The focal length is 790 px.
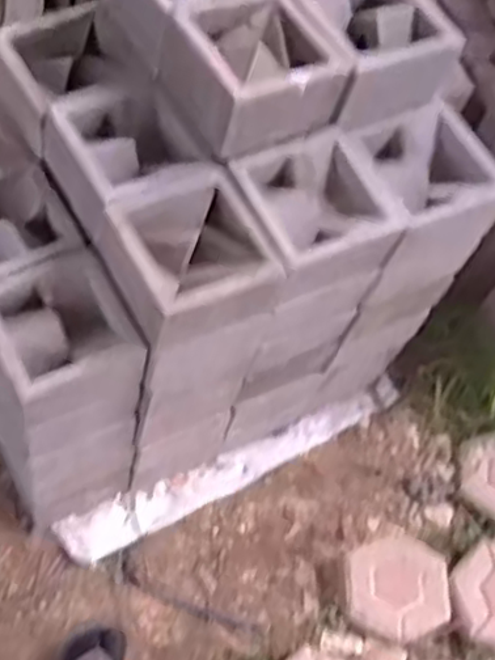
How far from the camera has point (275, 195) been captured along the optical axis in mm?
1230

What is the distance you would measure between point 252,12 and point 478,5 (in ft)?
2.718

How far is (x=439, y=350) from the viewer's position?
71.56 inches

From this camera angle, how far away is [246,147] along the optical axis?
124.3cm

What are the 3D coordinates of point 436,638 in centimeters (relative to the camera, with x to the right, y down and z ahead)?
(35.1, 57.6, 147.0)

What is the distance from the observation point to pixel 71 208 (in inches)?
50.24

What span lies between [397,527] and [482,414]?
0.301 meters

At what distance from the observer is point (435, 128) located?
54.50 inches

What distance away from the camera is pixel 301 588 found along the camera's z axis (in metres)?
1.511

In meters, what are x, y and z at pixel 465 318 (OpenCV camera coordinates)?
(0.458, -0.011, 1.829)

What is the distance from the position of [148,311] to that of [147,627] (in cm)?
63.9

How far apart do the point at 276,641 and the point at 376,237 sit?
0.748 m

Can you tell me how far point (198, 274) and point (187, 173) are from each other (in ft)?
0.528

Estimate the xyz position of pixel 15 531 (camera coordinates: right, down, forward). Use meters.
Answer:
(-0.446, 0.385, 1.441)

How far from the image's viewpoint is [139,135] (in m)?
1.314

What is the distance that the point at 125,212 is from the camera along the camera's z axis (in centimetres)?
116.6

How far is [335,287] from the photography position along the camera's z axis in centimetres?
128.4

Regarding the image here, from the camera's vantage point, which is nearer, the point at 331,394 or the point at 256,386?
the point at 256,386

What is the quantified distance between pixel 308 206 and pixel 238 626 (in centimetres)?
76.7
